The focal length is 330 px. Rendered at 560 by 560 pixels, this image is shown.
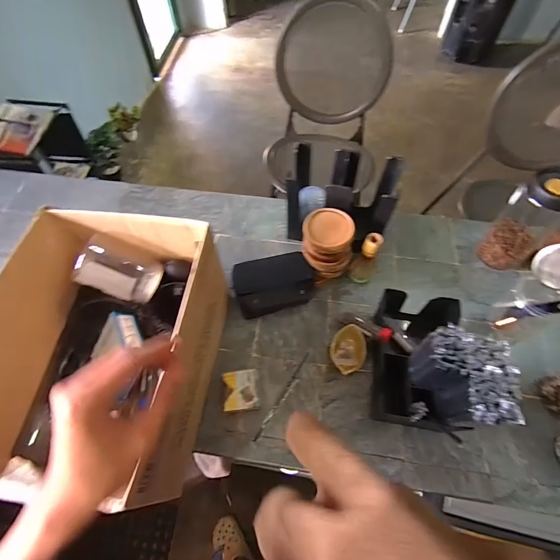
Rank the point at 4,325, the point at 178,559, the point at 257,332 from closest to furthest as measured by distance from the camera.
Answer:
the point at 4,325 → the point at 257,332 → the point at 178,559

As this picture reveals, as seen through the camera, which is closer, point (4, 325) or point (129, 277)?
point (4, 325)

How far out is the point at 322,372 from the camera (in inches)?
26.77

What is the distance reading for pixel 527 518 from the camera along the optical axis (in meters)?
0.826

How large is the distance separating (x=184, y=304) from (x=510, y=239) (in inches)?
29.30

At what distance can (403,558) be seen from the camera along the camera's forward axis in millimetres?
207

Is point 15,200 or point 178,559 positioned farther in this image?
point 178,559

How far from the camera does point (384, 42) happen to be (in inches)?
46.76

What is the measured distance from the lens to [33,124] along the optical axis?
1.591 meters

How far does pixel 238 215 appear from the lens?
90.6 centimetres

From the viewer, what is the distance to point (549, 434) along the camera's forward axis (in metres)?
0.615

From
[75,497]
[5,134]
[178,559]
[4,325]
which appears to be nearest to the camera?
[75,497]

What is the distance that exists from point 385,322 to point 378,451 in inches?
9.83

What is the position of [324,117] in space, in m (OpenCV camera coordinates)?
(0.186, -0.679, 1.381)

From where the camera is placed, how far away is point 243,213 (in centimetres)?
91.2

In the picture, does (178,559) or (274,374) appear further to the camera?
(178,559)

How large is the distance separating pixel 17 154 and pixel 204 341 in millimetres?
1609

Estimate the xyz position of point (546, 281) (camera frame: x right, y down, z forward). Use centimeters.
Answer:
(51.1, 0.3, 63.4)

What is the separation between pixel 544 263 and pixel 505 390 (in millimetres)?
329

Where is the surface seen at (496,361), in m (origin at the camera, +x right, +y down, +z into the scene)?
(0.302, 0.113, 0.462)

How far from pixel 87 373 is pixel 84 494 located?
88mm

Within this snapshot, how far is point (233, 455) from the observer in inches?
23.77

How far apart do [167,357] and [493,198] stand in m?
1.145
